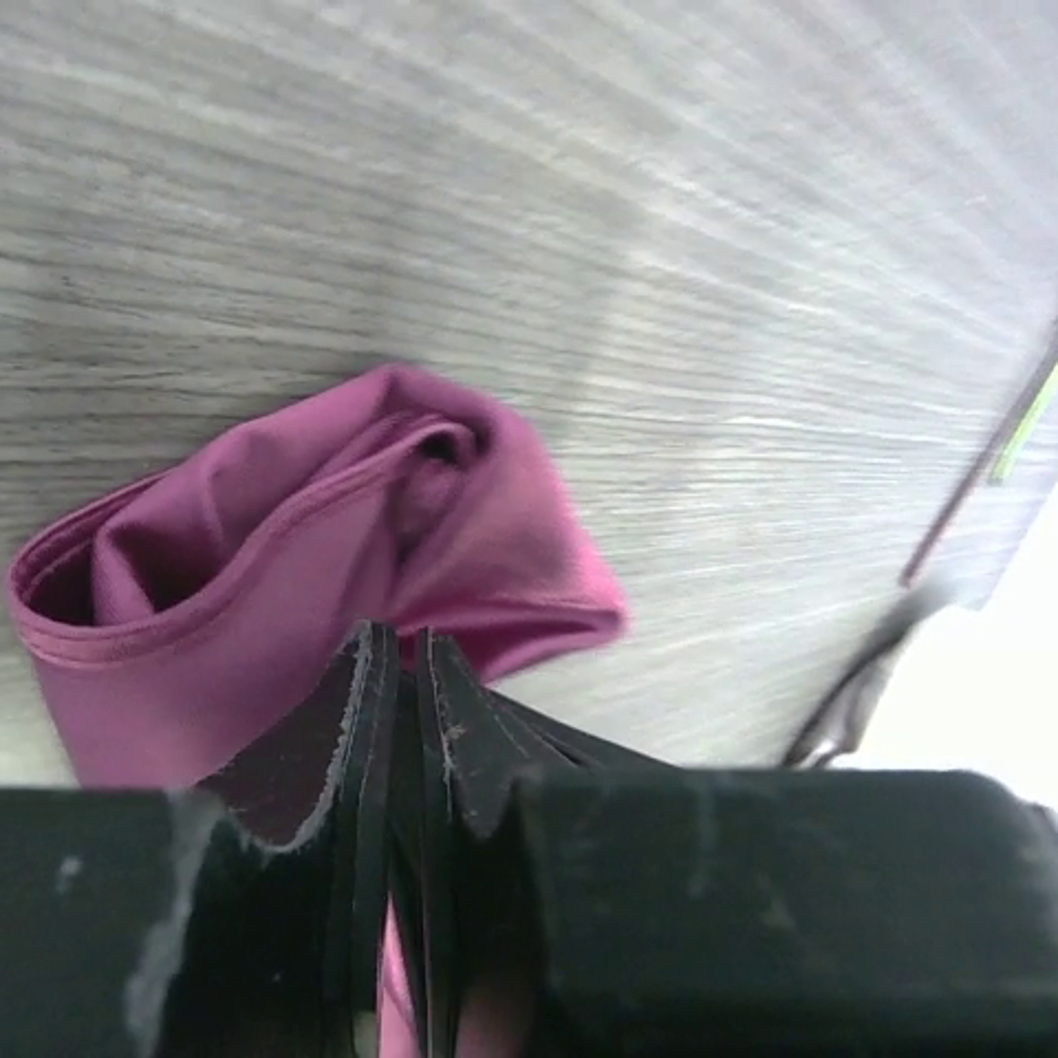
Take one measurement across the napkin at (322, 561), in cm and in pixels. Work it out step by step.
True size ≈ 9.6 cm
Edges: (33, 660), (561, 481)
Size in the image = sqrt((561 - 33)^2 + (660 - 481)^2) = 558 px
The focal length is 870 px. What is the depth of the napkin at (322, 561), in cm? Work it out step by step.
Distance from the camera = focal length * true size / size in the image = 870 * 9.6 / 558 = 15.0 cm
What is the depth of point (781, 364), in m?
0.26
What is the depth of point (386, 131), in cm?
13.8
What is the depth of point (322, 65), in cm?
12.6
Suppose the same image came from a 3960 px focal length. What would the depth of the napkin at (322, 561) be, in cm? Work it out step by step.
Distance from the camera = focal length * true size / size in the image = 3960 * 9.6 / 558 = 68.1 cm
